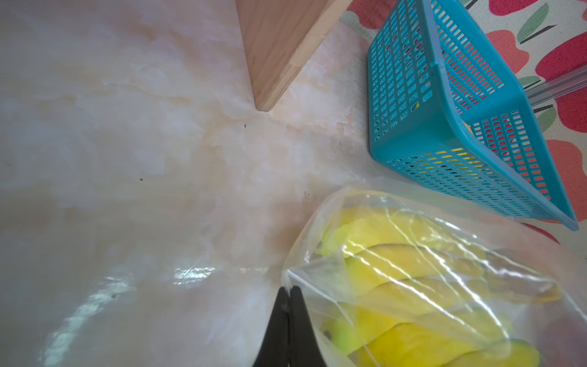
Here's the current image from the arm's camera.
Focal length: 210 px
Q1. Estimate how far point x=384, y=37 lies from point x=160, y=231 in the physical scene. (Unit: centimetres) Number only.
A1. 33.8

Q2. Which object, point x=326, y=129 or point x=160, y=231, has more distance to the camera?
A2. point x=326, y=129

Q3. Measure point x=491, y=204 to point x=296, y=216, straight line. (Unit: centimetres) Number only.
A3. 30.6

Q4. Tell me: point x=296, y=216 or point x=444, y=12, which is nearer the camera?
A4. point x=296, y=216

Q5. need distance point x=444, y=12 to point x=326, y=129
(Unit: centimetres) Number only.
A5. 26.7

